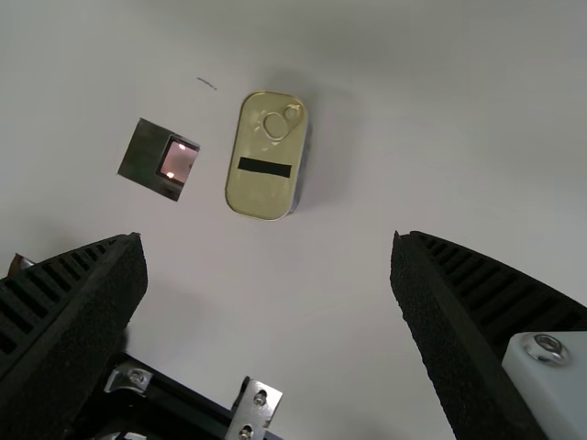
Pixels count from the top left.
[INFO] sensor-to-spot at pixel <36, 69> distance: 14.7 inches
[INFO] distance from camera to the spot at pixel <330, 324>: 12.9 inches
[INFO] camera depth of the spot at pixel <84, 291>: 3.3 inches
